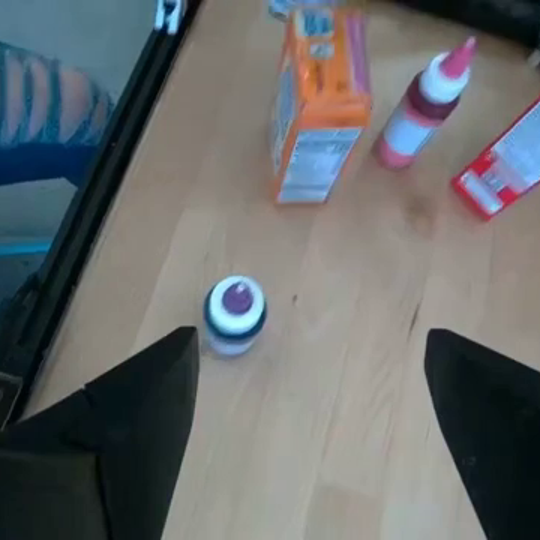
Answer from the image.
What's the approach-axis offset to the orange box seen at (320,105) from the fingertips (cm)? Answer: The orange box seen at (320,105): 17.4 cm.
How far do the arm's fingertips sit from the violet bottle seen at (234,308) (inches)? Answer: Around 5.3 in to the violet bottle seen at (234,308).
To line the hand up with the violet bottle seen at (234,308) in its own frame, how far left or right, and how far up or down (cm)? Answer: Aligning the claw with the violet bottle seen at (234,308) in the gripper frame takes 2.9 cm to the left and 4.7 cm down.
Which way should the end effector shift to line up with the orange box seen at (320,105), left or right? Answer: For the orange box seen at (320,105), it's right.
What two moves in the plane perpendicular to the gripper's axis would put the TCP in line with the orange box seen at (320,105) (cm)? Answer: The in-plane displacement from the gripper axis to the orange box seen at (320,105) amounts to 1.4 cm to the right and 4.6 cm up.
